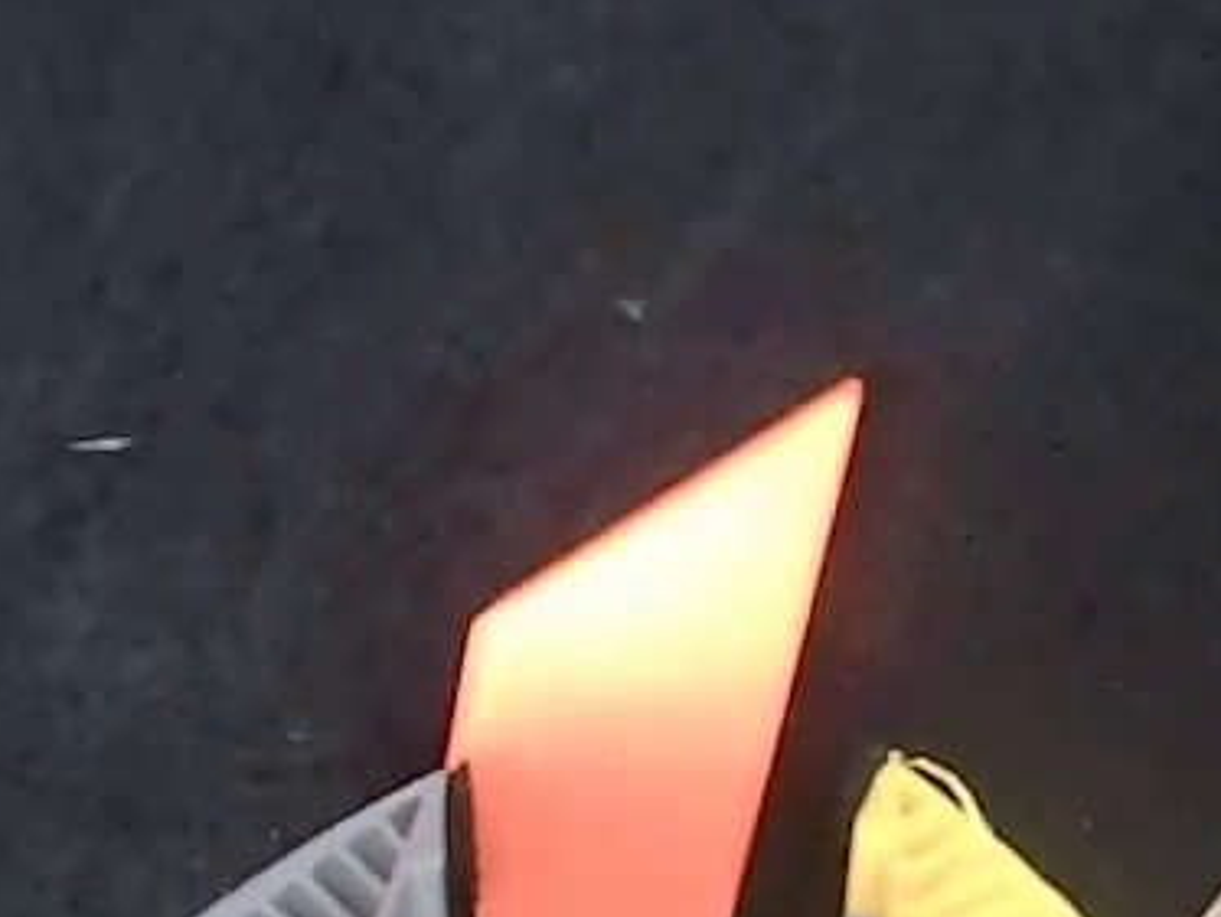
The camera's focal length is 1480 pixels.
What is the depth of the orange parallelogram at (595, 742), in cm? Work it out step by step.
True size ~ 2.6 cm
Opposite edges: (457, 707), (764, 785)
Size in pixels = sqrt((764 - 457)**2 + (785 - 707)**2) = 317 px
Depth = focal length * true size / size in pixels = 1480 * 2.6 / 317 = 12.1 cm
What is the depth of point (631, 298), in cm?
11.2
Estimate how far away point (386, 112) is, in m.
0.11
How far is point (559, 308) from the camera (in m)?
0.11
